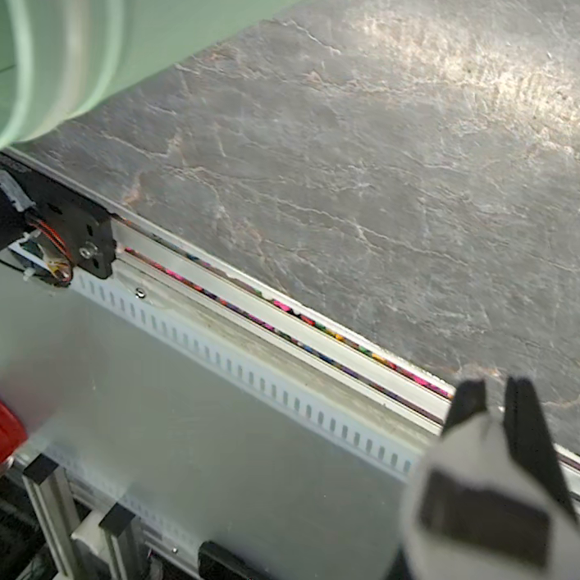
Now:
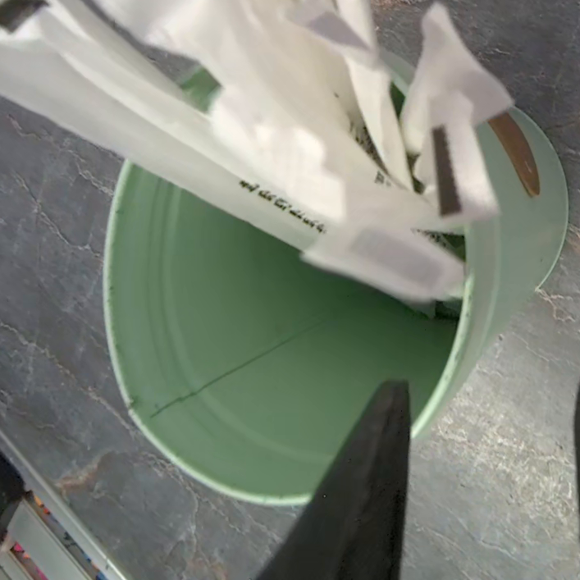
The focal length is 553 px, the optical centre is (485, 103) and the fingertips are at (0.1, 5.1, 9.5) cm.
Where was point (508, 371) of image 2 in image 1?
[402, 16]
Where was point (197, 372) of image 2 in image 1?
out of view
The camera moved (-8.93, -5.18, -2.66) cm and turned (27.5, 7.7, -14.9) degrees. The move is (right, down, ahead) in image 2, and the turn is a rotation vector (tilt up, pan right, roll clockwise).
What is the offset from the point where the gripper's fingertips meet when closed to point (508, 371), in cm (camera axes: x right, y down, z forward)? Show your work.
In image 1: (402, 16)
Lens distortion: small
Without the rotation = (402, 16) rotated by (-27.5, -7.7, 14.9) degrees = (310, 257)
Parallax in x = 310 - 508 = -198 px
Pixels from centre = 310 - 485 = -175 px
Depth = (focal length × move right - pixels from centre × move ahead) / parallax = (553 × (-8.93) - (-175) × (-2.66)) / (-198) = (-4938.29 - 465.5) / (-198) = -5403.79 / (-198) = 27.3 cm
Right of the camera ≈ 1.1 cm
Down from the camera ≈ 12.3 cm
From the fingertips = (right, down, depth) - fingertips = (1.1, 12.3, 27.3) - (0.1, 5.1, 9.5) = (1.0, 7.2, 17.8) cm
Between the fingers? no
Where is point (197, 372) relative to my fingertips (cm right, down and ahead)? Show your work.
In image 1: out of view, so can't triangulate
Estimated depth ≈ 16.0 cm
Right of the camera ≈ -8.4 cm
Down from the camera ≈ 7.3 cm
From the fingertips = (right, down, depth) - fingertips = (-8.4, 7.3, 16.0) - (0.1, 5.1, 9.5) = (-8.5, 2.2, 6.5) cm
Between the fingers? no
